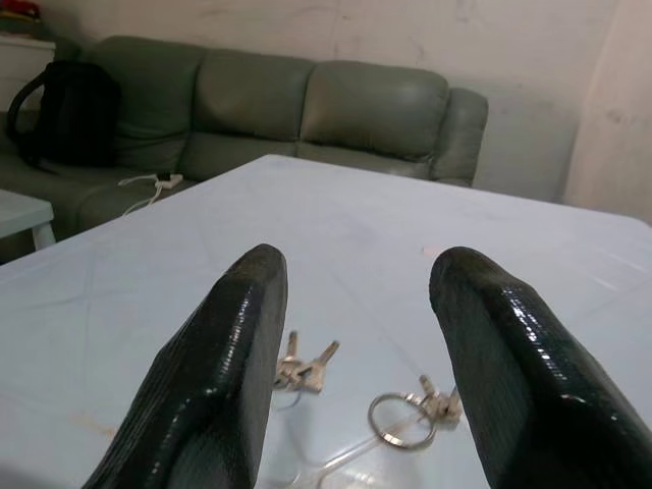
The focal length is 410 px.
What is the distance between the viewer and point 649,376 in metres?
0.314

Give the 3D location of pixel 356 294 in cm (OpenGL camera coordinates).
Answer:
(2.9, -5.2, -37.8)

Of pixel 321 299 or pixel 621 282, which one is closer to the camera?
pixel 321 299

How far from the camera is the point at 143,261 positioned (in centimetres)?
38.7

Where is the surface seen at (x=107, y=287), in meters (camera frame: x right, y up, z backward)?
(-0.177, -0.040, -0.337)

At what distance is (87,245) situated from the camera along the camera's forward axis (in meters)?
0.402

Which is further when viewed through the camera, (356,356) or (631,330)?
(631,330)

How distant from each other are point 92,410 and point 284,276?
18.9cm

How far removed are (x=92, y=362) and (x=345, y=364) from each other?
161mm

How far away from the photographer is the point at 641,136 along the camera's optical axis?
1086 millimetres

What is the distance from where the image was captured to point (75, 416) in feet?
0.718

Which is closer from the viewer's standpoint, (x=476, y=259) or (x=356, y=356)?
(x=476, y=259)

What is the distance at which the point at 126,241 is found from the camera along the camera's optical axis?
0.419 meters

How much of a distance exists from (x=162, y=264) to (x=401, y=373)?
0.239 m

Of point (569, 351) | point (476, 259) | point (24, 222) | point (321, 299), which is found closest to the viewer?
point (569, 351)

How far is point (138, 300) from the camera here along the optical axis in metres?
0.327

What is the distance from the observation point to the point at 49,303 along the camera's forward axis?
30.7 centimetres

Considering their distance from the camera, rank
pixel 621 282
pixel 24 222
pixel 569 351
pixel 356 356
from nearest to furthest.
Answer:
1. pixel 569 351
2. pixel 356 356
3. pixel 621 282
4. pixel 24 222

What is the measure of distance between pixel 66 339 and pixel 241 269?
9.99 inches

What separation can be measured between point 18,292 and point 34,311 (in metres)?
0.032

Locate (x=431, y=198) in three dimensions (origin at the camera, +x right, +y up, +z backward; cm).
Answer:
(21.3, 8.0, -82.2)

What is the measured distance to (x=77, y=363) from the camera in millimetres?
254

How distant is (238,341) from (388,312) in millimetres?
304
